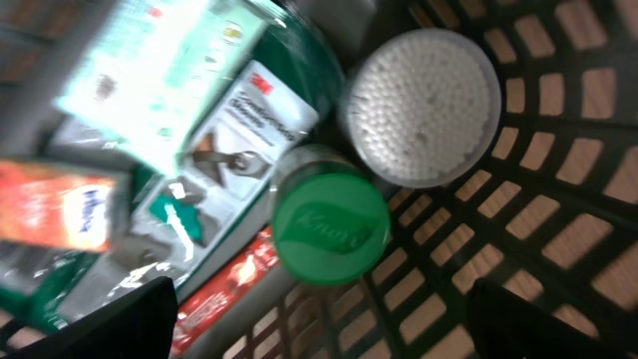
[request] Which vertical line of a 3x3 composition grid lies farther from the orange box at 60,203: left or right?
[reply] right
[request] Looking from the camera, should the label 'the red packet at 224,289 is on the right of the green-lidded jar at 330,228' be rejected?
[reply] yes
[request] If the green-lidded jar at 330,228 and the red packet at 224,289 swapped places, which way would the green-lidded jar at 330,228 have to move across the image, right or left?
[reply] left
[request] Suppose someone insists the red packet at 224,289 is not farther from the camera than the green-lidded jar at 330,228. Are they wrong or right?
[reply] wrong
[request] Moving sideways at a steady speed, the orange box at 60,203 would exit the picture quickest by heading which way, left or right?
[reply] left
